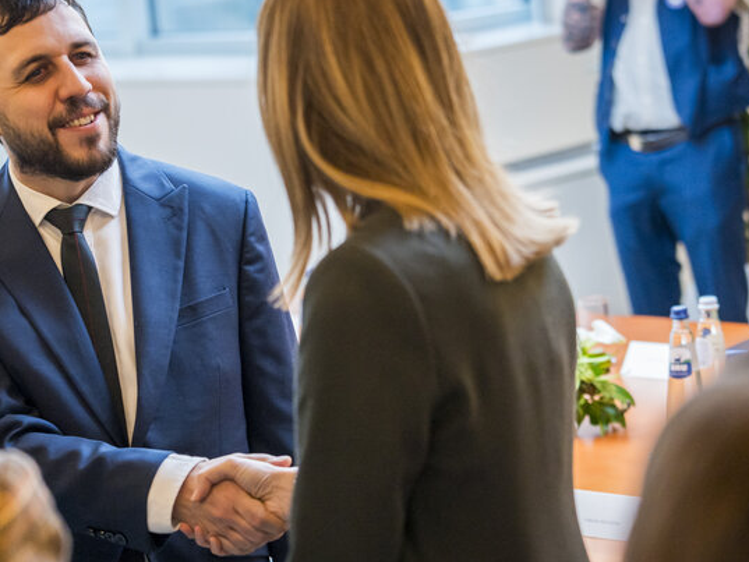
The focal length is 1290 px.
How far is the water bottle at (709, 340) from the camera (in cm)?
254.5
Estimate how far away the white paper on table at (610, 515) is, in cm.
201.6
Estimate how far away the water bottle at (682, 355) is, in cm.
234.6
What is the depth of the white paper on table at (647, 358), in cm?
277.3
